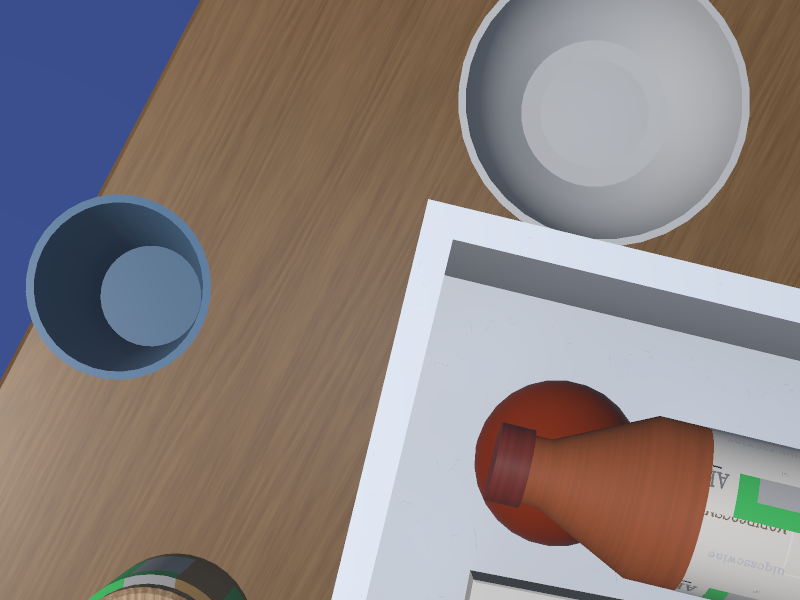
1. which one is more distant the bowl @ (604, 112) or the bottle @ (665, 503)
the bowl
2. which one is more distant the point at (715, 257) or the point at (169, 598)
the point at (715, 257)
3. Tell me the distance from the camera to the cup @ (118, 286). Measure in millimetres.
about 801mm
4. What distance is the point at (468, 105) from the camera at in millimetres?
about 769mm
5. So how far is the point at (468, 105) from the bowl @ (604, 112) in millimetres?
about 68mm
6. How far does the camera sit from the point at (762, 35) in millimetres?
about 809mm
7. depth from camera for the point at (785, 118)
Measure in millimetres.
about 807mm
